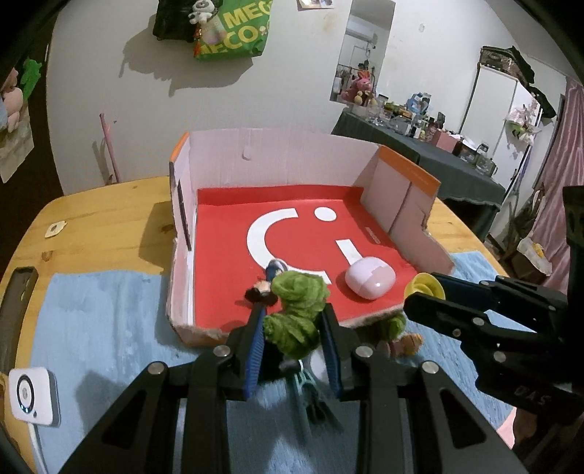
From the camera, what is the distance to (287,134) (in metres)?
0.262

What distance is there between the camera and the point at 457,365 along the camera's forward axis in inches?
6.99

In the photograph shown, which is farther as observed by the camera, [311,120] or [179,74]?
[311,120]

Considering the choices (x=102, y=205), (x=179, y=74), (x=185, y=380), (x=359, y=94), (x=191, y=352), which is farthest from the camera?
(x=359, y=94)

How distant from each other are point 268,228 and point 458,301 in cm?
22.2

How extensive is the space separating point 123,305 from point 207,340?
106 mm

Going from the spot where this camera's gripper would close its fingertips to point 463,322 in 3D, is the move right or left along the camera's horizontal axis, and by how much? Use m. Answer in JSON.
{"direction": "right", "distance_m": 0.093}

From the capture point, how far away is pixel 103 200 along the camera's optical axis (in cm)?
28.7

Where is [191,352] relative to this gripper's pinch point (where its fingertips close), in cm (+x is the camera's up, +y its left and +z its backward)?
(-4.7, 8.1, -2.5)

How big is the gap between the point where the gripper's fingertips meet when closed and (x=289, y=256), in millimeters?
122

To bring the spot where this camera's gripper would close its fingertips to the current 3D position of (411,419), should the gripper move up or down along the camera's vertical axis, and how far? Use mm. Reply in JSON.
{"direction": "down", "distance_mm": 24}

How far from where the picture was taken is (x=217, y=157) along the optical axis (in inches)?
10.01

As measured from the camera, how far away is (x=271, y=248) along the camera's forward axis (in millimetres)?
254

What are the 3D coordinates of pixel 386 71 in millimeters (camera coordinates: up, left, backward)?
(1065, -561, -925)

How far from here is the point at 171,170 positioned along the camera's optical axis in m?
0.146

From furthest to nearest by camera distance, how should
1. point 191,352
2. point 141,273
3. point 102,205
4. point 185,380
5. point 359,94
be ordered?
point 359,94, point 102,205, point 141,273, point 191,352, point 185,380

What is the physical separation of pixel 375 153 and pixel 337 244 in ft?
0.530

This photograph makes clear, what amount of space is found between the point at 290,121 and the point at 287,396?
127.3 centimetres

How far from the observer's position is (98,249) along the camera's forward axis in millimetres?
213

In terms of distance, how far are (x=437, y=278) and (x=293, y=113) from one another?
3.987 feet

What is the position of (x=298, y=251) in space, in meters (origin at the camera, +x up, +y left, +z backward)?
(-0.001, -0.007, -0.256)

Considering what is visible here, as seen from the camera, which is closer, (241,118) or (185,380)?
(185,380)

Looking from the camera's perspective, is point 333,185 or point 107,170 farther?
point 107,170

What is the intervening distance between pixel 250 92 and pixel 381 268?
113.8cm

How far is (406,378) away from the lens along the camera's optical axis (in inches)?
2.47

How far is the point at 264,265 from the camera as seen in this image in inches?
9.17

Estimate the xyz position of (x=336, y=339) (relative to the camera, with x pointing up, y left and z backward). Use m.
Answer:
(-0.036, -0.018, -0.085)
